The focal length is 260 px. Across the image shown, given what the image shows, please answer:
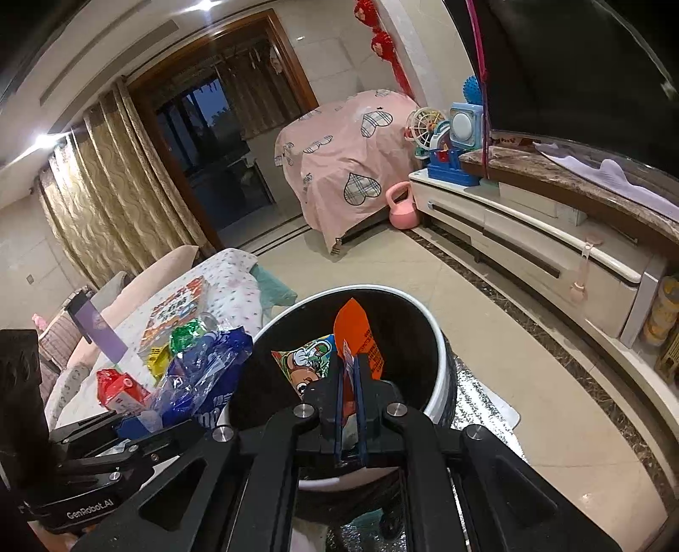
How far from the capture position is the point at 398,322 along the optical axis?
0.836 feet

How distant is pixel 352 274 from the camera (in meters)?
1.297

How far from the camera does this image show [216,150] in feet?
9.479

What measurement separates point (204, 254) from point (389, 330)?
7.637 feet

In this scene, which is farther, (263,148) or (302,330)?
(263,148)

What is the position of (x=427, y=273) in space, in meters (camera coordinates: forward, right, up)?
(1.085, 0.357, 0.078)

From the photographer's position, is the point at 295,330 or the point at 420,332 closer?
the point at 420,332

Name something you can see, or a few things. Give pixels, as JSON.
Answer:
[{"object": "orange snack packet", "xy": [357, 336]}]

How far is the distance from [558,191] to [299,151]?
5.169 ft

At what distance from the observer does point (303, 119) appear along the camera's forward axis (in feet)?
5.734

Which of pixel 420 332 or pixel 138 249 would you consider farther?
pixel 138 249

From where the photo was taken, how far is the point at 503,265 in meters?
0.809

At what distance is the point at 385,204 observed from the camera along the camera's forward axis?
139.8 centimetres

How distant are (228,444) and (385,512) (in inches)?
5.57

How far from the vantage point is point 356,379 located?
0.101 metres

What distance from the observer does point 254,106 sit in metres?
2.700

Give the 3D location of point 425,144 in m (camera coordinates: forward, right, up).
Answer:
(1.145, 0.415, 0.753)

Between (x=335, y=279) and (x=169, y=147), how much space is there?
2059 millimetres
